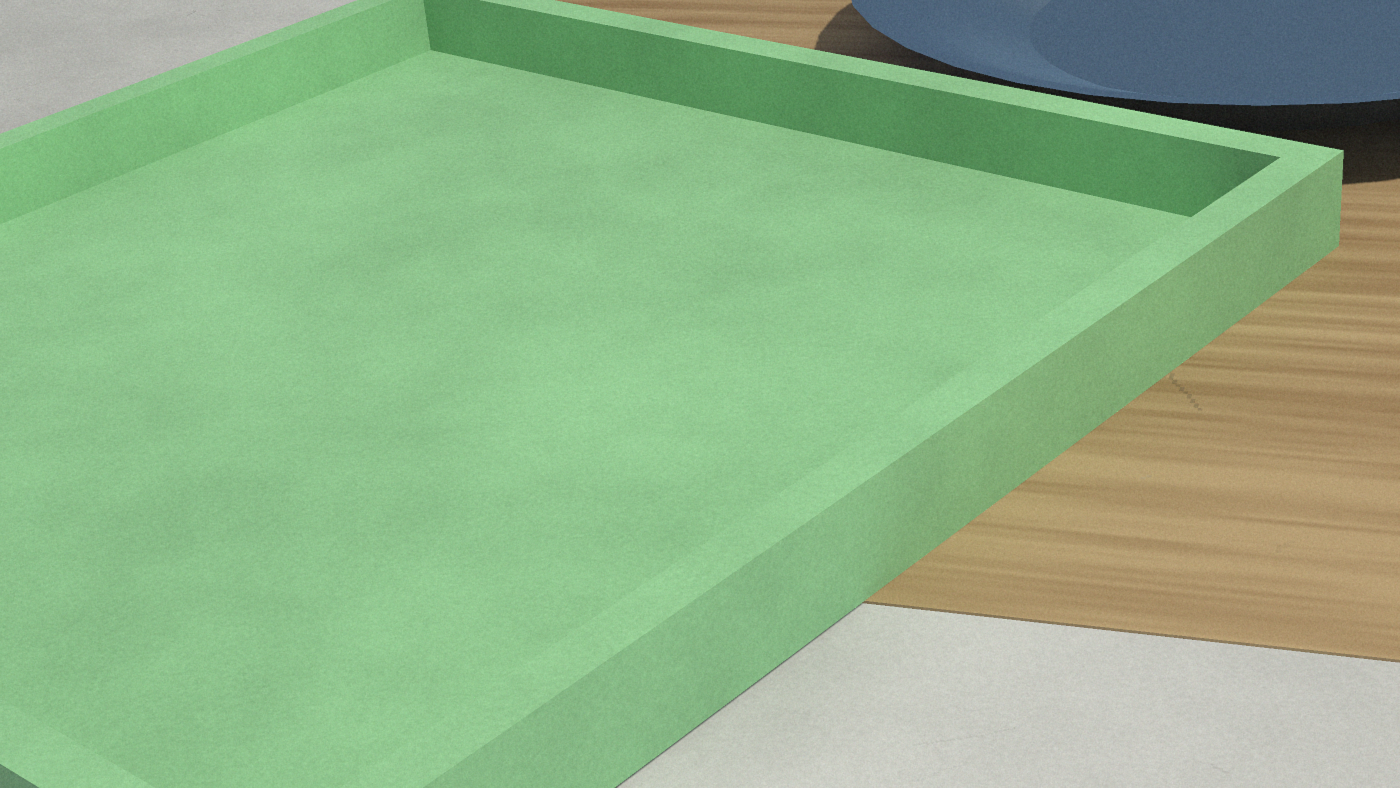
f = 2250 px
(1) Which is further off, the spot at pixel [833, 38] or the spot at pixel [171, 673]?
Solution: the spot at pixel [833, 38]
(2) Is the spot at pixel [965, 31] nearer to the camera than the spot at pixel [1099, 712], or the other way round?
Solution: the spot at pixel [1099, 712]
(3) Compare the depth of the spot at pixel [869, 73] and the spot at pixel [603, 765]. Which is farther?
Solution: the spot at pixel [869, 73]
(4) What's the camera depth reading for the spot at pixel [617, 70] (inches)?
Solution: approximately 18.9 in
